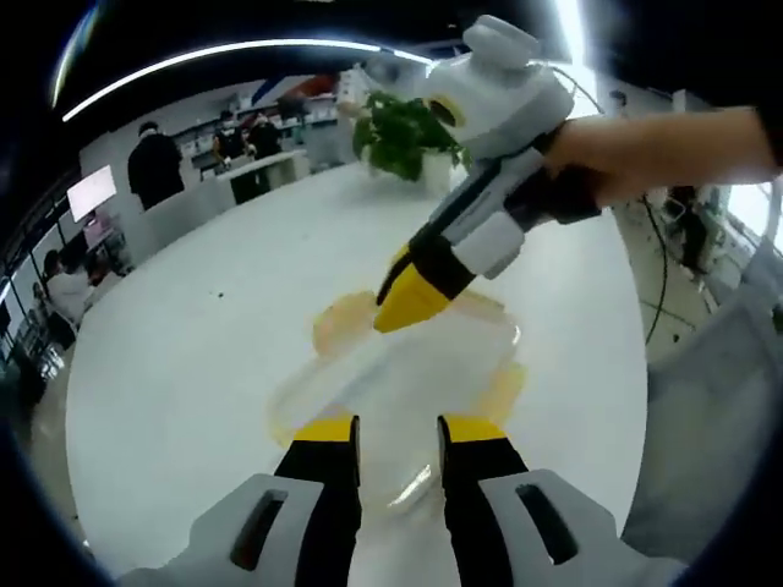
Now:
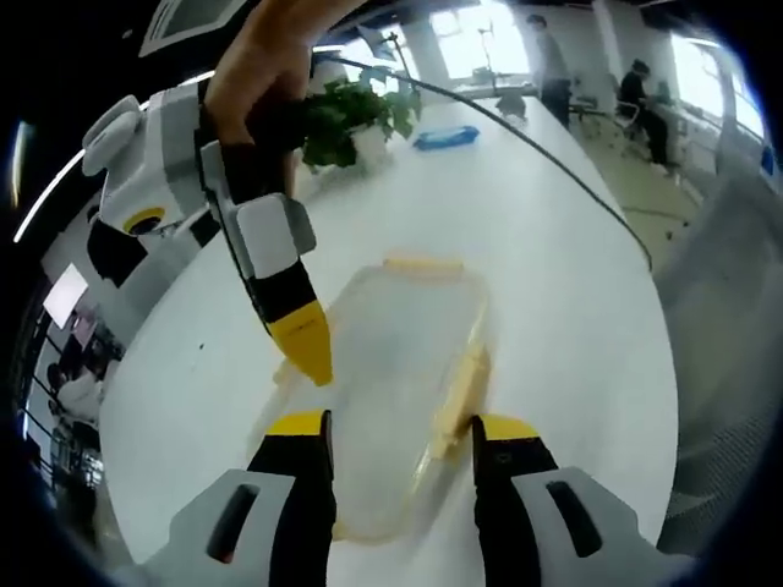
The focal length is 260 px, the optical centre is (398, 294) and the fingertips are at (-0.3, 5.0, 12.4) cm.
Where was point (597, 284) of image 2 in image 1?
[605, 357]
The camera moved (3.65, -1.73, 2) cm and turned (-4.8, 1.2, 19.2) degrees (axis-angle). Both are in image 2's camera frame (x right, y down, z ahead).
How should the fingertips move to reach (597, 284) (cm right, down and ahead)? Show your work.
Match in image 1: (605, 357)
Lens distortion: noticeable, but triangulation still works here
With the camera's turn undone = (605, 357) rotated by (4.8, -1.2, -19.2) degrees = (601, 265)
Parallax in y = 265 - 284 = -19 px
Pixels from centre = 265 - 294 = -29 px
Depth = (focal length * move down - pixels from centre * move ahead) / parallax = (260 * (-1.73) - (-29) * 2) / (-19) = (-449.8 - (-58)) / (-19) = -391.8 / (-19) = 20.6 cm
Right of the camera ≈ 20.1 cm
Down from the camera ≈ -1.0 cm
From the fingertips = (right, down, depth) - fingertips = (20.1, -1.0, 20.6) - (-0.3, 5.0, 12.4) = (20.4, -6.0, 8.2) cm
Between the fingers? no
